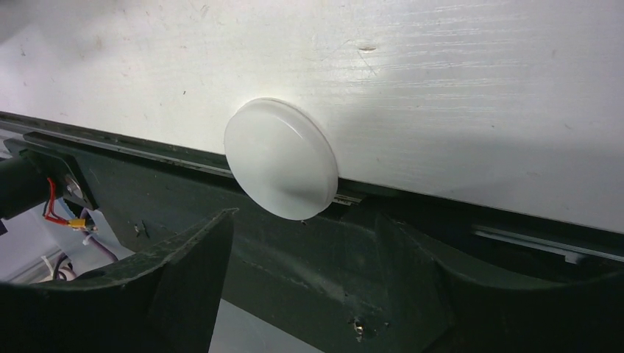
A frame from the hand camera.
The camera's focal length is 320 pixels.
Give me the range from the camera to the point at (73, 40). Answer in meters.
The depth is 0.214 meters.
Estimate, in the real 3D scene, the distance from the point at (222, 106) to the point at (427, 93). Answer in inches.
They're about 4.0 inches apart.
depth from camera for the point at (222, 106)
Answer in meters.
I'd say 0.163 meters.
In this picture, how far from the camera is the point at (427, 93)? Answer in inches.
Depth: 4.1 inches.
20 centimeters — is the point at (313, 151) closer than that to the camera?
Yes.
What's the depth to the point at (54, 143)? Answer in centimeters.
Roughly 34.1 centimeters.
